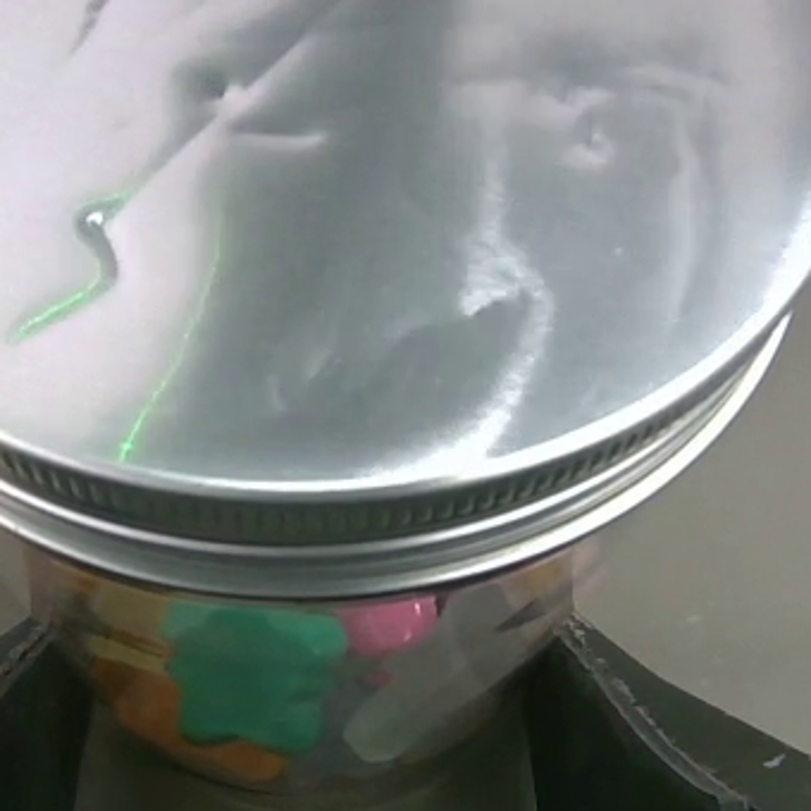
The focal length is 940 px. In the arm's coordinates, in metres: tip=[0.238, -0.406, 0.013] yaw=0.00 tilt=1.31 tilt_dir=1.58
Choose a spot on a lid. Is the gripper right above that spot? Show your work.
Lid: pixel (358, 256)
Going straight down, the gripper lands at: (304, 627)
Error right in the image: about 0.009 m
Error up in the image: about -0.006 m (measured in the arm's xy plane; from this camera angle, the point appears above the landing spot)
Image right, in the arm's axes = (cos(yaw), sin(yaw)) = (cos(0.00), sin(0.00)) = (1.000, 0.000)
Image up, in the arm's axes = (-sin(yaw), cos(yaw)) = (0.000, 1.000)
Move = error right * image right + error up * image up = 0.009 * (1.000, 0.000) + (-0.006) * (0.000, 1.000) = (0.009, -0.006) m
Goal = tip + move = (0.238, -0.406) + (0.009, -0.006) = (0.247, -0.412) m
Distance to move = sqrt(0.009^2 + (-0.006)^2) = 0.011 m
Lined up (within 0.02 m)? 0.011 < 0.02, so yes
